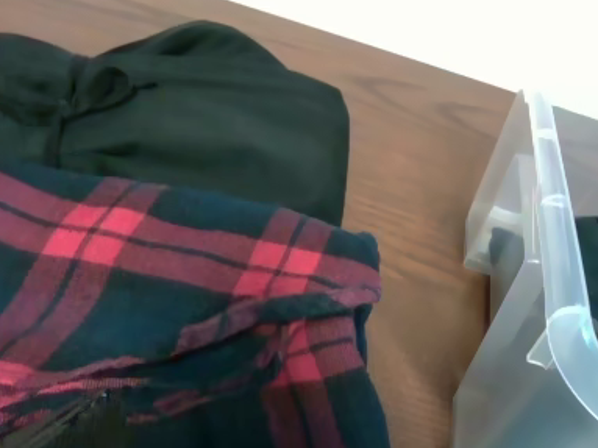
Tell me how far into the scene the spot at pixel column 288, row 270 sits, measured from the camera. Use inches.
8.5 inches

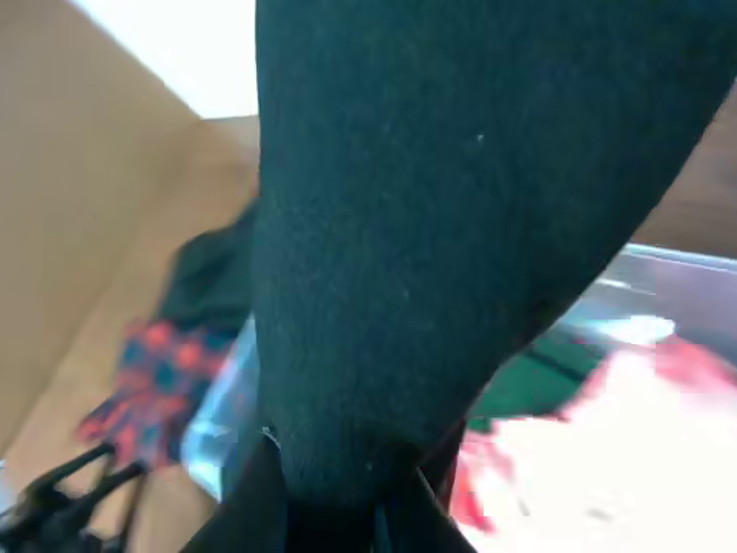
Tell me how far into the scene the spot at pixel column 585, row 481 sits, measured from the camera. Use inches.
13.0 inches

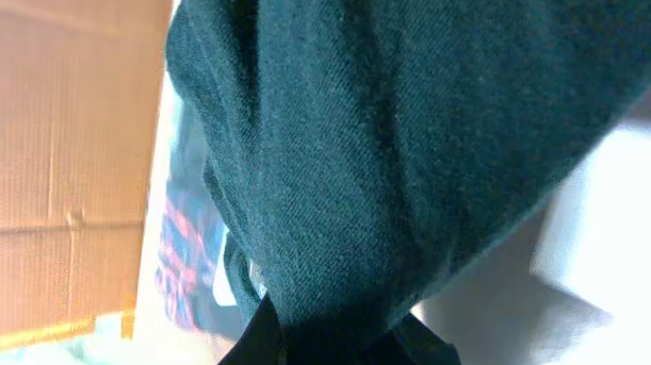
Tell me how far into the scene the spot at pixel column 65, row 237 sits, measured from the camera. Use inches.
27.4 inches

